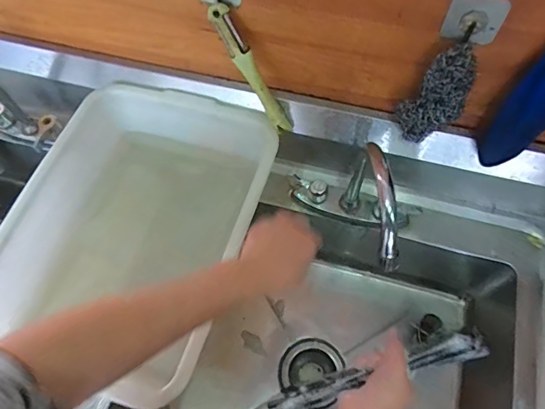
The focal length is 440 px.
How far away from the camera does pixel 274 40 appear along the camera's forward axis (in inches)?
22.46

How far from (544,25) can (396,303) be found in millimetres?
508

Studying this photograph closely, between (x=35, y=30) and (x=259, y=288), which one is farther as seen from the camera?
(x=35, y=30)

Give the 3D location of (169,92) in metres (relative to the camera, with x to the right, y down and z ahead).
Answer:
(-0.153, -0.168, 0.659)

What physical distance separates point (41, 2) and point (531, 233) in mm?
786

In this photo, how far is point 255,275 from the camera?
453mm

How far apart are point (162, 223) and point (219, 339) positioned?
9.67 inches

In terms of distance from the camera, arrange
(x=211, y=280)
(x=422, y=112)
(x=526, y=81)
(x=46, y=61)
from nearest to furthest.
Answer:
(x=211, y=280), (x=526, y=81), (x=422, y=112), (x=46, y=61)

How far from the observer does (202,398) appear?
765 mm

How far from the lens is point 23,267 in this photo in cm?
57.8

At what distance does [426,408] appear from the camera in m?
0.720

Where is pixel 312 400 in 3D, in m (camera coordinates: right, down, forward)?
(0.046, 0.222, 0.497)

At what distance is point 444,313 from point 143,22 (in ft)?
2.249

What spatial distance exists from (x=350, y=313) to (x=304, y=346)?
0.370ft

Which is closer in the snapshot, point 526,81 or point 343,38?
point 526,81

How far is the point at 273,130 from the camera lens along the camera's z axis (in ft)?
2.002

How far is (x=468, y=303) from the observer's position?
774 millimetres

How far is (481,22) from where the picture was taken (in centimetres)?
45.7

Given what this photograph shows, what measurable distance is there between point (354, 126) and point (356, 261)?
27.9cm

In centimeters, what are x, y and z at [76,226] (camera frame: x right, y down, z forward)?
(-27.9, 3.1, 62.5)

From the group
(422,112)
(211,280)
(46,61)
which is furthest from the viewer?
(46,61)

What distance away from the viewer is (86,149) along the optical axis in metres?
0.620

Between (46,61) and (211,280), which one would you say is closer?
(211,280)
